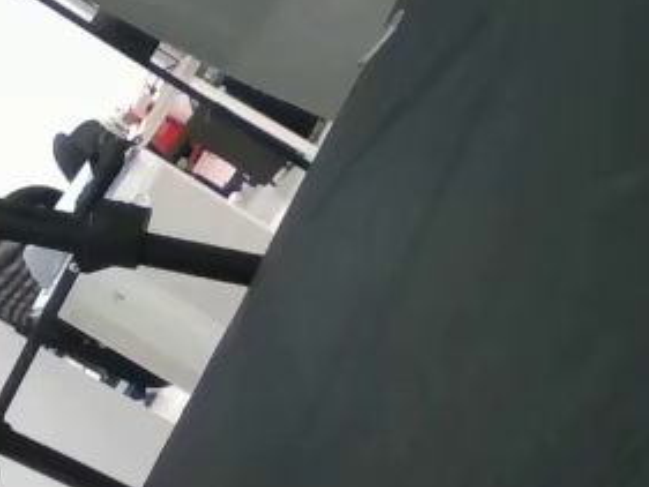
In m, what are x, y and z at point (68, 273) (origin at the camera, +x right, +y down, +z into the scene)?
(-0.144, 0.017, 0.796)

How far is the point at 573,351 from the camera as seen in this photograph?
11.27 inches

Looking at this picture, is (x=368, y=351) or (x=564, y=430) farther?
(x=368, y=351)

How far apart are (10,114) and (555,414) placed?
513.2 centimetres

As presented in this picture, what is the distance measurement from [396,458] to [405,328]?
0.07 m

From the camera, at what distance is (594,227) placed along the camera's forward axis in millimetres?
317

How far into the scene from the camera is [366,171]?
2.022 ft

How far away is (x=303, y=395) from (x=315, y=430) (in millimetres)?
43

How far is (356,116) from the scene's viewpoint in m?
0.73

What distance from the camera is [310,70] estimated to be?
2.41 metres

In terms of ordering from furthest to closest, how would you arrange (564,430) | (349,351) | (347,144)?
1. (347,144)
2. (349,351)
3. (564,430)

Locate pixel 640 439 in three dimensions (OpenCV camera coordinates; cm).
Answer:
(5.3, 3.3, 23.9)

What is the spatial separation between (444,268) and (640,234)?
0.412ft

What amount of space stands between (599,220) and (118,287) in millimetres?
2396

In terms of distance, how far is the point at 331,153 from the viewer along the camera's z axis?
737 millimetres

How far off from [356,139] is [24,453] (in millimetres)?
425

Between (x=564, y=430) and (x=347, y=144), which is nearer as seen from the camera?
(x=564, y=430)

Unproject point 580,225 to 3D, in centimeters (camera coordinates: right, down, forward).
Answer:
(5.9, -0.4, 32.6)

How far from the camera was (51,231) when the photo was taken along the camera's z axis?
0.76m

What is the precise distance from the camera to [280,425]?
0.48 m

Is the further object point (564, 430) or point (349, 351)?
point (349, 351)

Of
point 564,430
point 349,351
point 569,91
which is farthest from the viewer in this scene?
point 349,351

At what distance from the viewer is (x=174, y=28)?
2.33 metres
